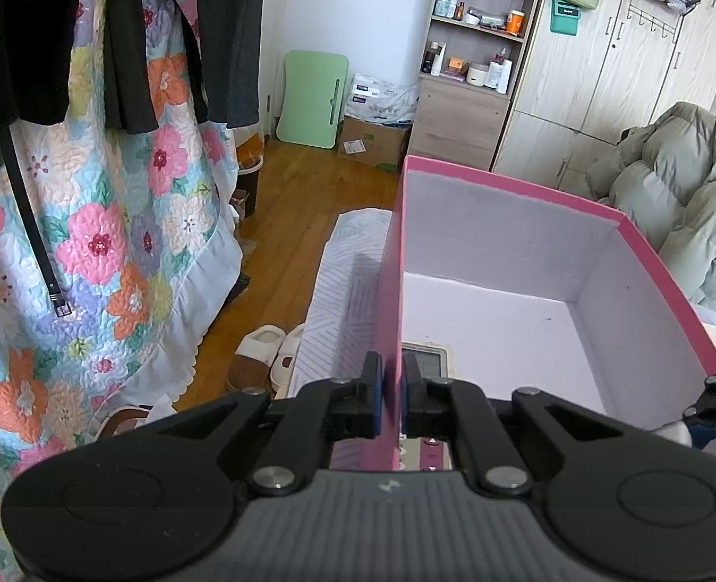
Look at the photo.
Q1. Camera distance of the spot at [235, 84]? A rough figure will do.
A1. 69 cm

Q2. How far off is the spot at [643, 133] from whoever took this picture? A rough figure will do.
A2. 101 cm

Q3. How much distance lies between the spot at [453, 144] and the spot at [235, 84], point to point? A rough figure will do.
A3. 150 cm

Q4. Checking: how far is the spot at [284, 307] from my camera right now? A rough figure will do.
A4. 133 cm

